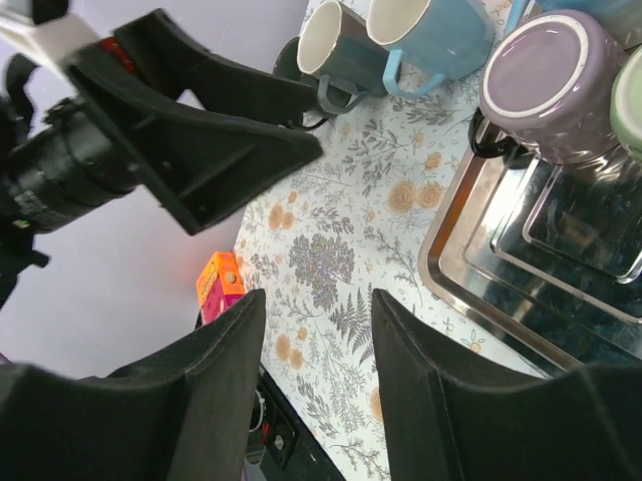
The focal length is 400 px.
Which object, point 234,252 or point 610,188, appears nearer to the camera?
point 610,188

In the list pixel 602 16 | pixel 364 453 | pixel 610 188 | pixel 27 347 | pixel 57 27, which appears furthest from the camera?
pixel 27 347

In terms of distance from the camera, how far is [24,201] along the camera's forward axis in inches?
9.48

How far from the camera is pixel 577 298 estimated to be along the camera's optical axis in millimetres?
305

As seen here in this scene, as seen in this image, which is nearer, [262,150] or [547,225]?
[262,150]

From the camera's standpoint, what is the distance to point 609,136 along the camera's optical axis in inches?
11.13

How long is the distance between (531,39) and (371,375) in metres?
0.363

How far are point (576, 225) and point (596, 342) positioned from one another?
0.297 ft

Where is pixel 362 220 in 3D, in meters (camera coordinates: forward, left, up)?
(0.510, -0.053, 0.031)

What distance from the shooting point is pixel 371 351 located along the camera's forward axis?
46.7 centimetres

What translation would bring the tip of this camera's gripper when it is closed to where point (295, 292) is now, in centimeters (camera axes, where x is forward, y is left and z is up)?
(45.8, 3.9, -5.3)

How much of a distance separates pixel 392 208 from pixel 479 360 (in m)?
0.400

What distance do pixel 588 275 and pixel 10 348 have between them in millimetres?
866

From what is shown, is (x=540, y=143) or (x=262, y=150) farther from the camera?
(x=540, y=143)

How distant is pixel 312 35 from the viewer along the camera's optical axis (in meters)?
0.468

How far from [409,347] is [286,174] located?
0.489 feet

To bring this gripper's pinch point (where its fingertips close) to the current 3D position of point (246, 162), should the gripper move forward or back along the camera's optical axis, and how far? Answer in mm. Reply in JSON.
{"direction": "forward", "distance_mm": 62}

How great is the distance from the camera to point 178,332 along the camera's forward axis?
0.859 meters

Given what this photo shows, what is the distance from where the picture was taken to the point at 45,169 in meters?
0.232

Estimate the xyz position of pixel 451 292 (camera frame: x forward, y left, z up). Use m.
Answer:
(0.387, -0.128, -0.046)

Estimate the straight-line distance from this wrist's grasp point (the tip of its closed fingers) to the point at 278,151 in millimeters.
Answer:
94

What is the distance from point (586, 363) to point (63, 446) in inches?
13.63

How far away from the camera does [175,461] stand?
0.207 feet

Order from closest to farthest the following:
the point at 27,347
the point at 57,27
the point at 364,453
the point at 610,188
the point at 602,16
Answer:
the point at 57,27 < the point at 602,16 < the point at 610,188 < the point at 364,453 < the point at 27,347

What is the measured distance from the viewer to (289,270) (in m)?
0.628

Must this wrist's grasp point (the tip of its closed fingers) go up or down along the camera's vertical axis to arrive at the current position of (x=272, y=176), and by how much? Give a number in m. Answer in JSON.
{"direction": "up", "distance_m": 0.057}

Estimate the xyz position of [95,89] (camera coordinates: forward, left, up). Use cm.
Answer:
(17.5, 10.1, 7.0)
